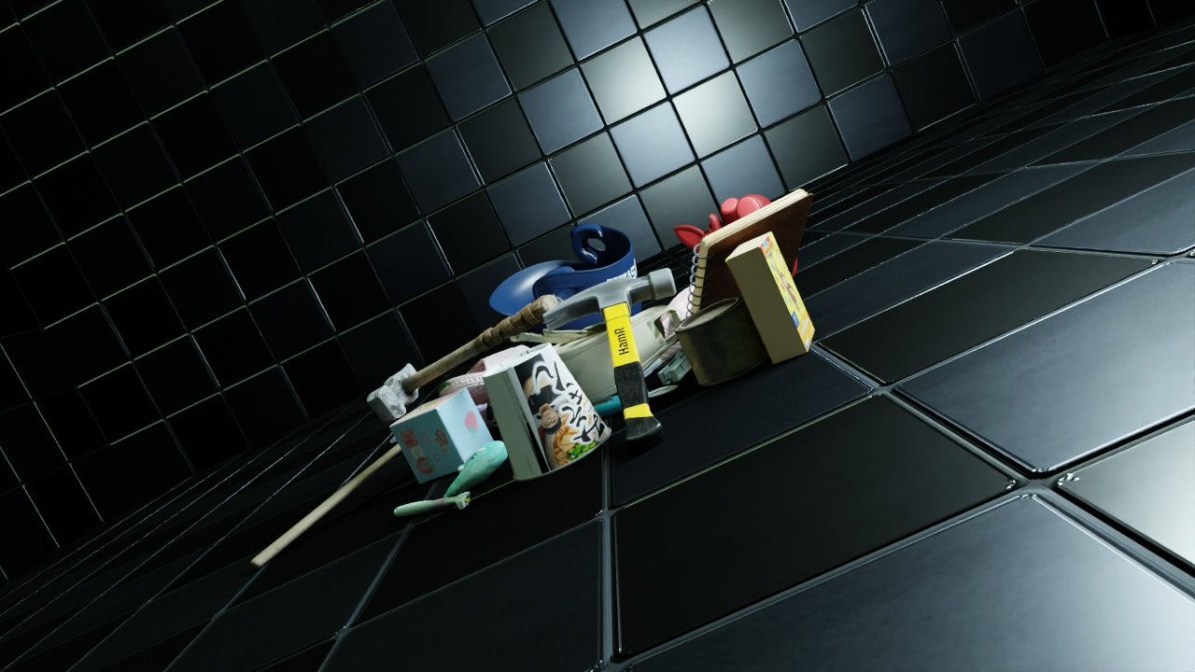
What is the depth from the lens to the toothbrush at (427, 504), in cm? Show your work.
Edge pixels: (393, 514), (470, 499)
Physical span across the line of sight ≈ 9.2 cm
Span in pixels = √((470 − 393)² + (514 − 499)²) = 78 px
Focal length ≈ 860 px
Distance = focal length × physical span / span in pixels = 860 × 9.2 / 78 = 101.4 cm
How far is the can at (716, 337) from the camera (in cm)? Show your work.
Edge pixels: (705, 308), (737, 377)
Physical span across the line of sight ≈ 8.8 cm
Span in pixels = √((737 − 705)² + (377 − 308)²) = 76 px
Distance = focal length × physical span / span in pixels = 860 × 8.8 / 76 = 99.6 cm
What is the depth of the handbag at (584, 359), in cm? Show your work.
Edge pixels: (512, 340), (667, 307)
Physical span across the line of sight ≈ 21.5 cm
Span in pixels = √((667 − 512)² + (340 − 307)²) = 158 px
Distance = focal length × physical span / span in pixels = 860 × 21.5 / 158 = 117.0 cm
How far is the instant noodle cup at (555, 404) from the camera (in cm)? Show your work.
Edge pixels: (513, 358), (567, 466)
Physical span across the line of sight ≈ 13.7 cm
Span in pixels = √((567 − 513)² + (466 − 358)²) = 121 px
Distance = focal length × physical span / span in pixels = 860 × 13.7 / 121 = 97.4 cm
